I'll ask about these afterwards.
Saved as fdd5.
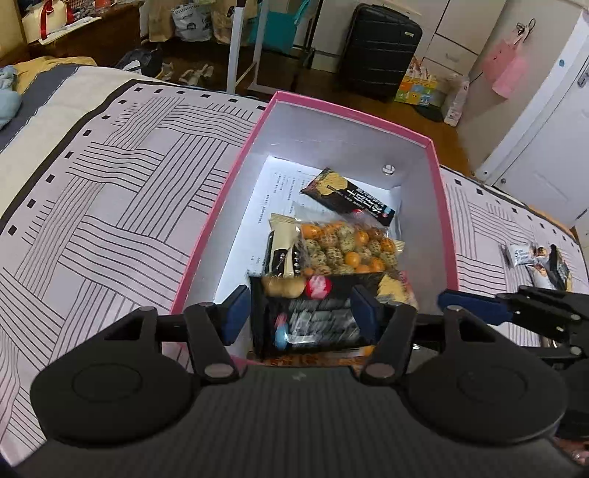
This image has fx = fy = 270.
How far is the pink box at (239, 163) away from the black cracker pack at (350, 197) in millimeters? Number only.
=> 170
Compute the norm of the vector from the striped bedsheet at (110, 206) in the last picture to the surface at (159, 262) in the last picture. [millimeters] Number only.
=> 114
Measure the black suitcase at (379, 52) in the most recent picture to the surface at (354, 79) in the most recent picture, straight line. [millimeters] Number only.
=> 227
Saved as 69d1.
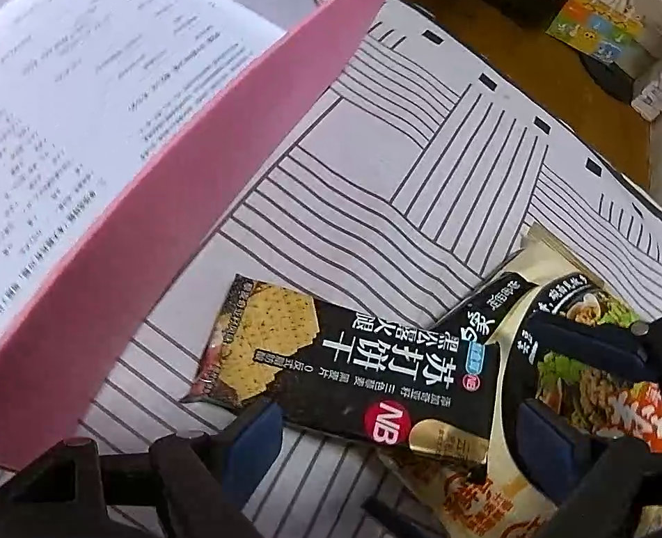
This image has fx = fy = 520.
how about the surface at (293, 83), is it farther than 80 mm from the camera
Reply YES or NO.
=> YES.
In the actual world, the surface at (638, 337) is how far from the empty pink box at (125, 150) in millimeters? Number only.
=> 244
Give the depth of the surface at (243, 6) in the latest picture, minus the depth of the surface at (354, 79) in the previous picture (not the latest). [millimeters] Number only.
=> -1038
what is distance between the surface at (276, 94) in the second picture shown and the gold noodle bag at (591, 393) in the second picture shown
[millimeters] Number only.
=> 184
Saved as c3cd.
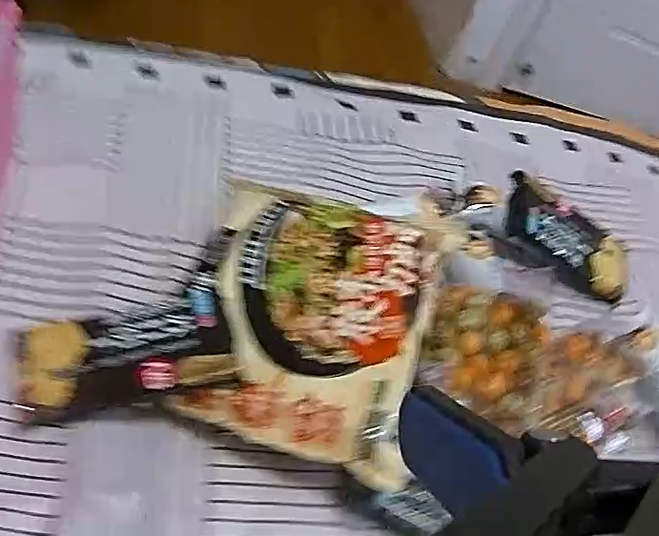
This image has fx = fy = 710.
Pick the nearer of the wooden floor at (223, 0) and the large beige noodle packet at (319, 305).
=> large beige noodle packet
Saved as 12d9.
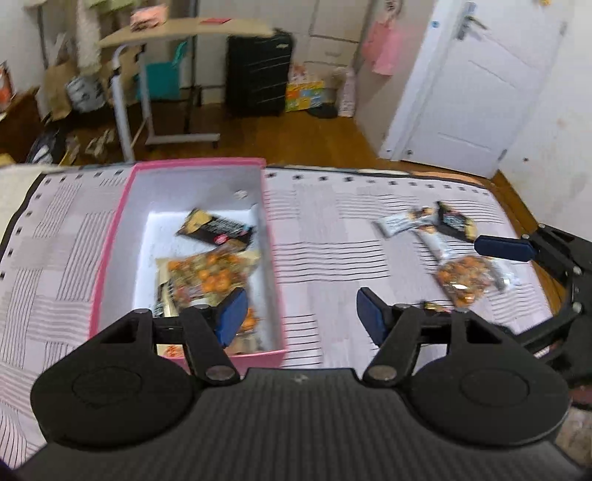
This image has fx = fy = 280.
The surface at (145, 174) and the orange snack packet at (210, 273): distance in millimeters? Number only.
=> 203
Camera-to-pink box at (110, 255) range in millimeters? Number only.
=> 281
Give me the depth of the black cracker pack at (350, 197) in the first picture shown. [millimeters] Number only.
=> 356
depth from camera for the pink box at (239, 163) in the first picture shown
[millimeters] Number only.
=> 240
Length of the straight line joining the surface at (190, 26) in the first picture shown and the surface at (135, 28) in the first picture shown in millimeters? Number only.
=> 439
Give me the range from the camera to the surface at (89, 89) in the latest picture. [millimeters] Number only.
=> 1032
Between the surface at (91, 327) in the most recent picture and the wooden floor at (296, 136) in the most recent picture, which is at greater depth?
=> wooden floor at (296, 136) in the most recent picture
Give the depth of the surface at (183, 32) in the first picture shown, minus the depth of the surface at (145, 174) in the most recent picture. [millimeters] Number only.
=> 732
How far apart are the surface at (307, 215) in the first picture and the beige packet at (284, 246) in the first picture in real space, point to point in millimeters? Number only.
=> 78
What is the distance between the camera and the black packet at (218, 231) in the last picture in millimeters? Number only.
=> 431
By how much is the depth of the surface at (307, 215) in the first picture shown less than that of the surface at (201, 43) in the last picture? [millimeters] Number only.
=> 901
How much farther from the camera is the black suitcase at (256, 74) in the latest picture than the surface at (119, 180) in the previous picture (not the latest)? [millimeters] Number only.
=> 882
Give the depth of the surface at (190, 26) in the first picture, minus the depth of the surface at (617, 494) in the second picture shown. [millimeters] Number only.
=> 1018
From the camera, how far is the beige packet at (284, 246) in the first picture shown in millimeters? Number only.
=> 279
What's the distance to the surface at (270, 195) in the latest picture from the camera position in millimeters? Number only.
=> 522
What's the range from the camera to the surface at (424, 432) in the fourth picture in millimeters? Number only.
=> 41
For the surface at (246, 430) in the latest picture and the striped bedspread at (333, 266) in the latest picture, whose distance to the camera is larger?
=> striped bedspread at (333, 266) in the latest picture
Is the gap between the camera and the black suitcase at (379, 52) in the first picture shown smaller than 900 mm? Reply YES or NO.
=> NO.
